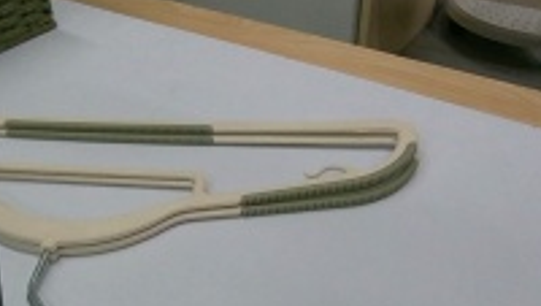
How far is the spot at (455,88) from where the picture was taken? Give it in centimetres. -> The camera is 50.6cm from the spot at (455,88).
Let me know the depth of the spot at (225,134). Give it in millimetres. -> 403mm, roughly.
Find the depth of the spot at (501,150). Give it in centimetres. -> I'd say 39.7cm.
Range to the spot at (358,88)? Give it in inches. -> Somewhere near 18.3in.
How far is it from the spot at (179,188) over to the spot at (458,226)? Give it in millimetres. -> Somewhere around 164mm.
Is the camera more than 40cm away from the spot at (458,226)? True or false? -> false
